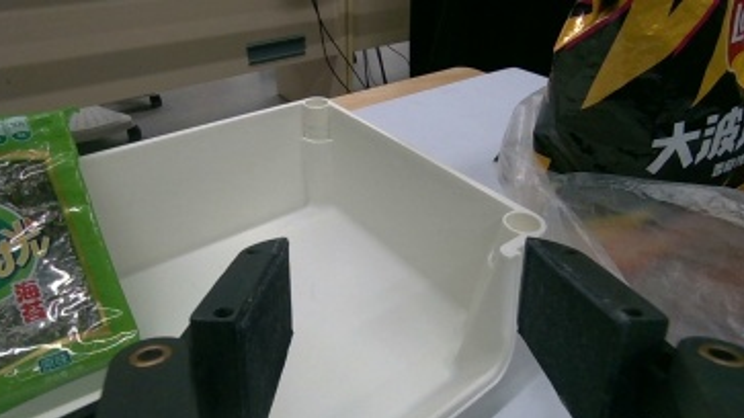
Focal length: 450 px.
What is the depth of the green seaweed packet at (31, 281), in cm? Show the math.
Actual size ≈ 13.0 cm
Opposite edges: (31, 115), (31, 396)
Size in pixels = 396 - 115 = 281 px
Distance = focal length · actual size / size in pixels = 450 · 13.0 / 281 = 20.8 cm
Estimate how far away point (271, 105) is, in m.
2.029
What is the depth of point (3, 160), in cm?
20.5
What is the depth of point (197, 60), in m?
1.359
